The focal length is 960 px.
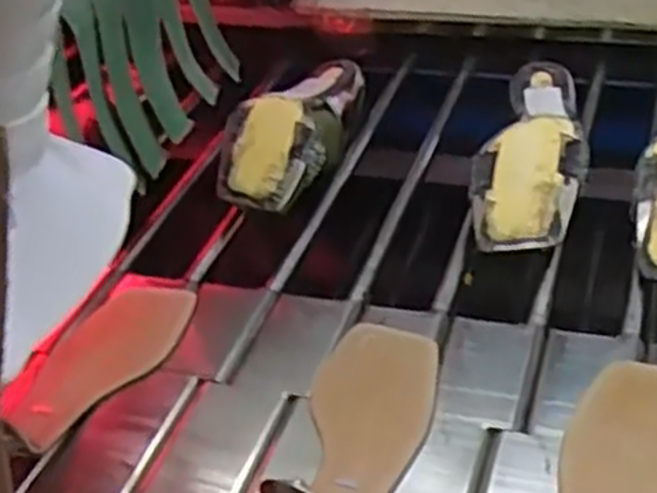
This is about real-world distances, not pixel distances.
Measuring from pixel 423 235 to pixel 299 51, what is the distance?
0.244 metres

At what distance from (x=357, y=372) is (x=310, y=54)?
0.527 metres

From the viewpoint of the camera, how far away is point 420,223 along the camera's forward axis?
106.3 cm

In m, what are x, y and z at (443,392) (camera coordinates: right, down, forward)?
(0.072, 0.090, 0.595)

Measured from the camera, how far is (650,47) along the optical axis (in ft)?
3.166

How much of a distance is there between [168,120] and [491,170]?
259 millimetres

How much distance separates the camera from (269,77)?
1.033 metres

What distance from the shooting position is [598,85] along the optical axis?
0.905 m

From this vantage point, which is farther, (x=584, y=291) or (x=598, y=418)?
(x=584, y=291)

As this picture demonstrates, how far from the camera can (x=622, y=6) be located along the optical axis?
926 mm

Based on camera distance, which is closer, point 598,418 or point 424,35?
point 598,418

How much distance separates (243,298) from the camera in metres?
0.691

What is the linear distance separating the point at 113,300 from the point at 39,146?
0.810ft

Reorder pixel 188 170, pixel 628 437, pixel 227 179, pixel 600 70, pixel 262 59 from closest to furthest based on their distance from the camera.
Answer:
pixel 628 437
pixel 227 179
pixel 188 170
pixel 600 70
pixel 262 59

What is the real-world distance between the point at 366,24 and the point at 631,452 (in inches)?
22.78

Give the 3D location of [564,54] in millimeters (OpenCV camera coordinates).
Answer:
(238, -193, 964)

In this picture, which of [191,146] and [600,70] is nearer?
[191,146]

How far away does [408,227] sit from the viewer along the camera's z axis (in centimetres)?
105.8

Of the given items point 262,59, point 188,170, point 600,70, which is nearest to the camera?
point 188,170

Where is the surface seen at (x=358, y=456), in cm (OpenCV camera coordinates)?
(1.8, 12.2, 55.6)

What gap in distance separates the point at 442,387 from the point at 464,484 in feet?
0.237

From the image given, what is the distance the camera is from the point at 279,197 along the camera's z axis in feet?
2.430

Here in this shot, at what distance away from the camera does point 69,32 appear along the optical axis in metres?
0.637
